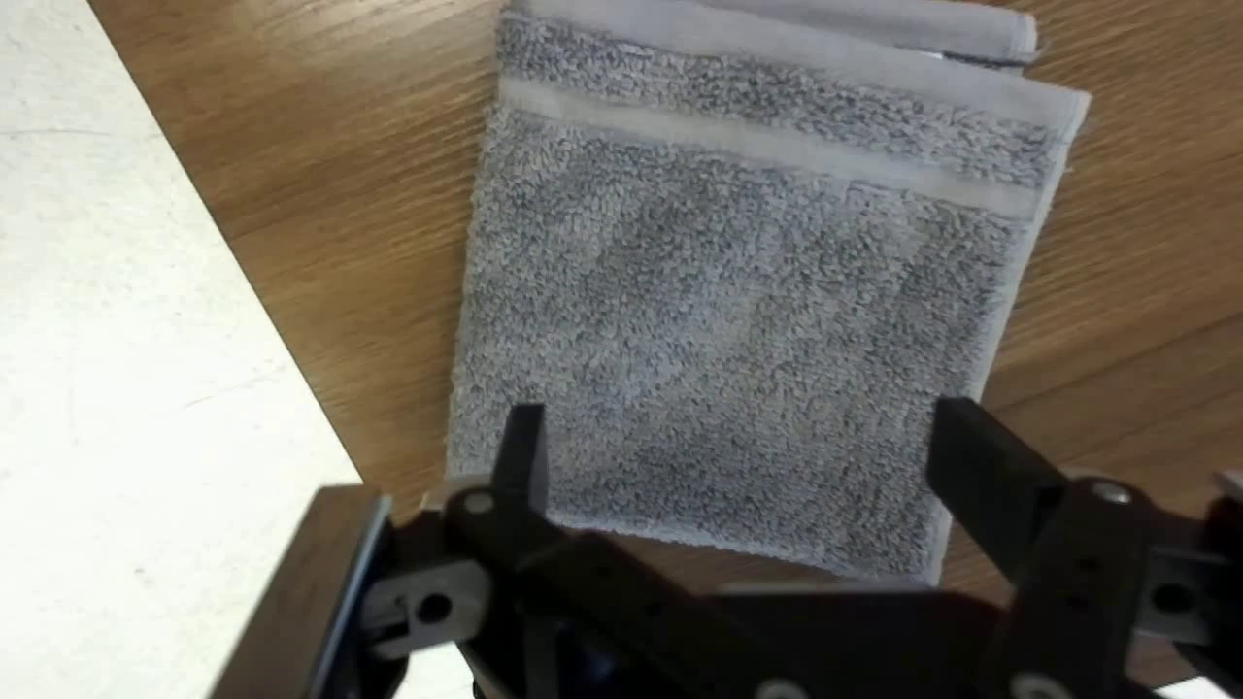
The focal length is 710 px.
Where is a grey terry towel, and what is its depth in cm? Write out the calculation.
Position in the image: (765, 183)
Edge pixels: (471, 232), (998, 336)
Size in the image = sqrt((998 - 471)**2 + (336 - 232)**2) = 537 px
Real size ~ 16.5 cm
Depth = focal length * real size / size in the image = 710 * 16.5 / 537 = 21.8 cm
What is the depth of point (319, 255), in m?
0.232
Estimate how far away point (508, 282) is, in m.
0.218
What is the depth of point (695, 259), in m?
0.213
